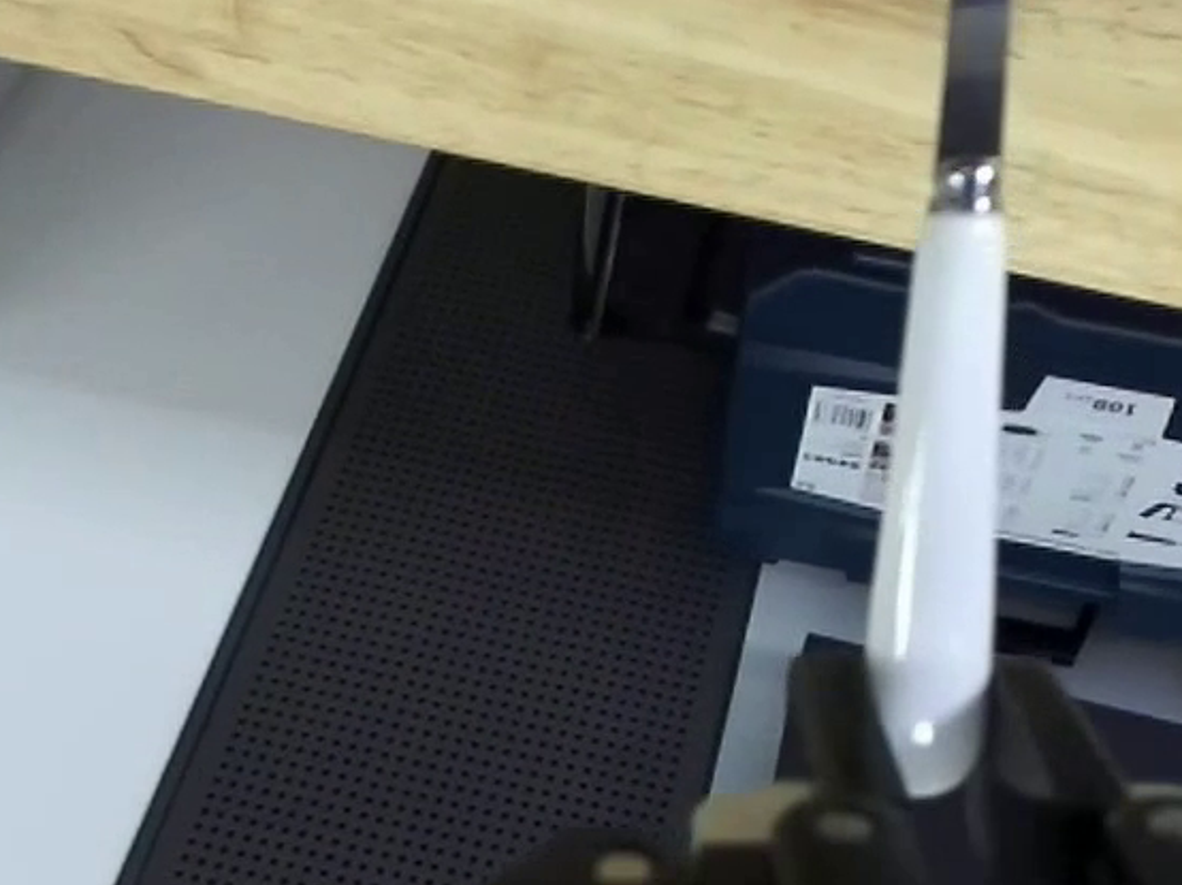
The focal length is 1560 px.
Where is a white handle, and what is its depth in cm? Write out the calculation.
Pixel: (931, 574)
Edges: (886, 501), (997, 506)
Apparent span = √((997 − 886)² + (506 − 501)²) = 111 px
Physical span ≈ 1.1 cm
Depth = focal length × physical span / apparent span = 1560 × 1.1 / 111 = 15.5 cm
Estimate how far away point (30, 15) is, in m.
0.439
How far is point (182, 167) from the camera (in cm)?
114.4
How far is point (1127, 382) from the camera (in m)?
0.781
